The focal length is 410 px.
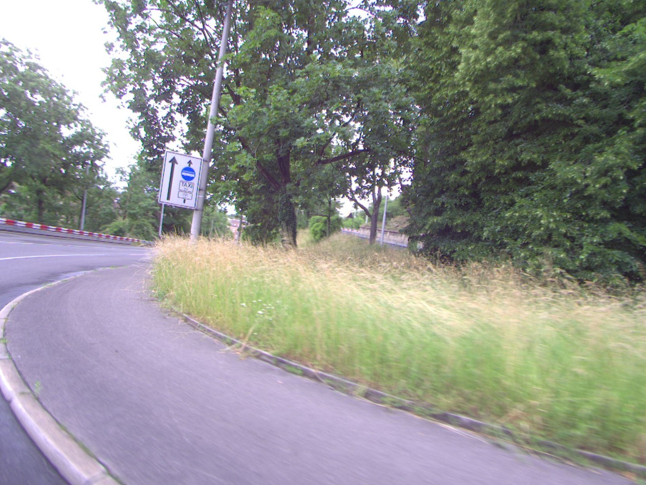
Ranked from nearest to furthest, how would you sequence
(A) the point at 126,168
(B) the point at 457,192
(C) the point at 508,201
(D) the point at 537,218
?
(D) the point at 537,218, (C) the point at 508,201, (B) the point at 457,192, (A) the point at 126,168

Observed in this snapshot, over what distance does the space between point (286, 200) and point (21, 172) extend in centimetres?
2421

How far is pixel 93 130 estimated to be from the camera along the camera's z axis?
1624 inches

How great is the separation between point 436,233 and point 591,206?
17.1 feet

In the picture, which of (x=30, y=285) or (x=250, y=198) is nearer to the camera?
(x=30, y=285)

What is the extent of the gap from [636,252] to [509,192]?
3.62 m

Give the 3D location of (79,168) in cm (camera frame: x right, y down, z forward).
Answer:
(-2730, -794, 4605)

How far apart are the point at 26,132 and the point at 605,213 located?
115 feet

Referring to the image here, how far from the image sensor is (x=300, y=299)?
5190mm

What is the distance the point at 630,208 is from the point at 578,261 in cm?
306

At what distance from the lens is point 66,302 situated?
7.36 meters

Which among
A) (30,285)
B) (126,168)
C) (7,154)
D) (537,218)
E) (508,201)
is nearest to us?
(30,285)

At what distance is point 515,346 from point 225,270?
457 cm

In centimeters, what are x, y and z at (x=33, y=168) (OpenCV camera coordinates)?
(-2173, -535, 3092)

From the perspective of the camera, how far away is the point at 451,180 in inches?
523

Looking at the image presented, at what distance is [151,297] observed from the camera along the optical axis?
8.89m

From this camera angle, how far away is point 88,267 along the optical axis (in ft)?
49.6

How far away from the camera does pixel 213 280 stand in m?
7.09

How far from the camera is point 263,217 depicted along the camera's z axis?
73.6ft

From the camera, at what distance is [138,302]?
831 cm

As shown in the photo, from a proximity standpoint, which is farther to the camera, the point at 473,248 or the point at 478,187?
the point at 478,187

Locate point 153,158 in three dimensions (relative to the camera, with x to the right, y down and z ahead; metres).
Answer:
(-8.49, -4.01, 20.58)

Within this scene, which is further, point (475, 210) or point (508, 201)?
point (475, 210)
